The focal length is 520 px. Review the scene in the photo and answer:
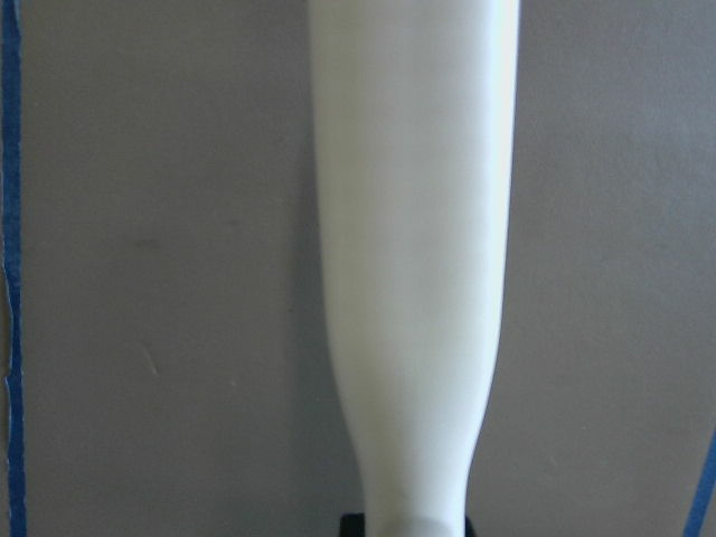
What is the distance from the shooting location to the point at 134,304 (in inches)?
11.16

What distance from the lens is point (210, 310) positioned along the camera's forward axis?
0.284 metres

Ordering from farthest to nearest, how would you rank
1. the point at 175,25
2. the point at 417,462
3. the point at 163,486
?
the point at 163,486 > the point at 175,25 > the point at 417,462

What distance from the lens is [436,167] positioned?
0.143 metres

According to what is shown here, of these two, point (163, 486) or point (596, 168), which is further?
point (163, 486)

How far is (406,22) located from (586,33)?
0.155 m

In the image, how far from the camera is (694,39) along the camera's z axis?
255 millimetres

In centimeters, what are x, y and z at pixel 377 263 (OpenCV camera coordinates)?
(0.5, -0.1, 14.6)

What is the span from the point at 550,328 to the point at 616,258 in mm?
51

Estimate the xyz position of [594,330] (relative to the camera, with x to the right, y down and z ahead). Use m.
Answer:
(0.131, 0.035, 0.287)

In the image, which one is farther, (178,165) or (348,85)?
(178,165)

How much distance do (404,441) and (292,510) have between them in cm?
20.2

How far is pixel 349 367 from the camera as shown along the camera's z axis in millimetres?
150

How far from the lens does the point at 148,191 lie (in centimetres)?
27.0

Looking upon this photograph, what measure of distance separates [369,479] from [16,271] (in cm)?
23.7

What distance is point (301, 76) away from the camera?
0.258 metres

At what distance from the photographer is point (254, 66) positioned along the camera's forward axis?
257mm

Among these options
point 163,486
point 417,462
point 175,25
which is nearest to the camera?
point 417,462

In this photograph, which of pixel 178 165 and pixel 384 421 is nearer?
pixel 384 421

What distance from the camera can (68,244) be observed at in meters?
0.276

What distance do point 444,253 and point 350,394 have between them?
4.9 cm

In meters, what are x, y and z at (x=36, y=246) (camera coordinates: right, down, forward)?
(-0.173, -0.011, 0.276)

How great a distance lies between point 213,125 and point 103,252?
0.298ft
